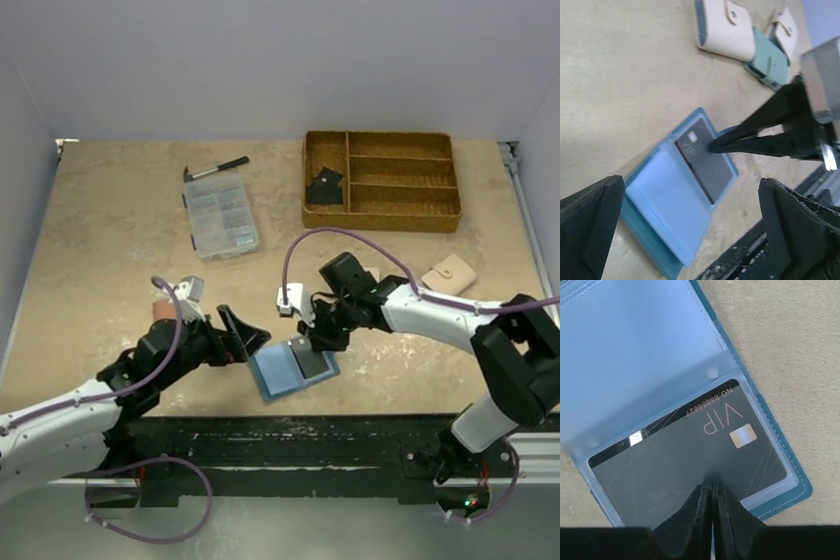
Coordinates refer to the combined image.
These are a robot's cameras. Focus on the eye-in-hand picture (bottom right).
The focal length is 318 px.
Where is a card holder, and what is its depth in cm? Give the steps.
Pixel: (613, 350)
Endpoints: (560, 446), (734, 347)
Size in pixels = √((734 − 560)² + (446 − 347)²) = 200 px
Physical size ≈ 9.9 cm
Depth = focal length × physical size / size in pixels = 318 × 9.9 / 200 = 15.7 cm
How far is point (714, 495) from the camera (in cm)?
11.9
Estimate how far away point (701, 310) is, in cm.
14.5
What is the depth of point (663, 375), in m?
0.151
